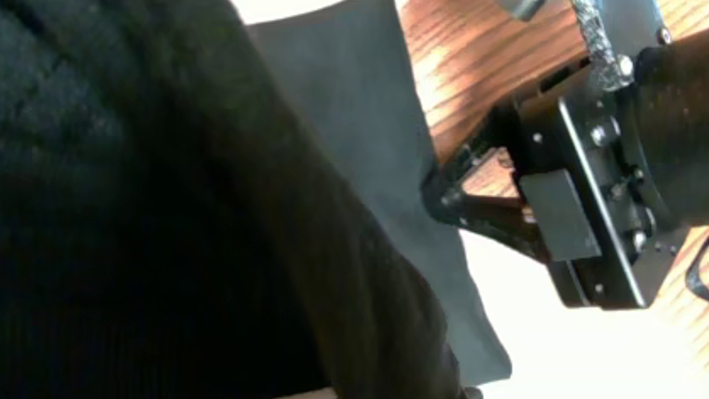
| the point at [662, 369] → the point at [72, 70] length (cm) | 32.1 |
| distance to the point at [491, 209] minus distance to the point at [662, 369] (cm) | -8.1 |
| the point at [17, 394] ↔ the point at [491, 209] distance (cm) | 17.0 |
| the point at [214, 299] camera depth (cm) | 19.3 |
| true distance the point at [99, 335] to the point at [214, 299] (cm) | 3.7 |
